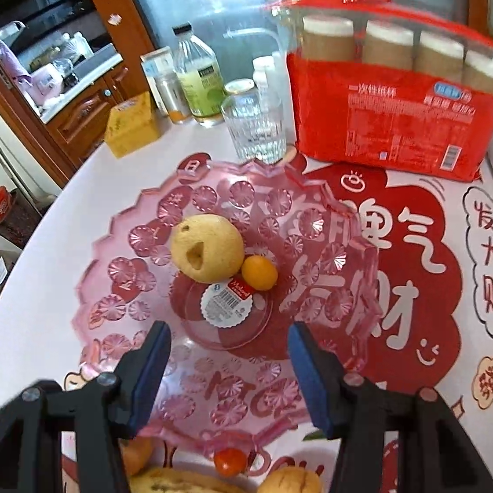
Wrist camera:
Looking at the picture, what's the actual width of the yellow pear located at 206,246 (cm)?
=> 7.1
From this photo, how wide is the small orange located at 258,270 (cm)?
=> 3.7
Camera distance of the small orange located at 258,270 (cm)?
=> 25.2
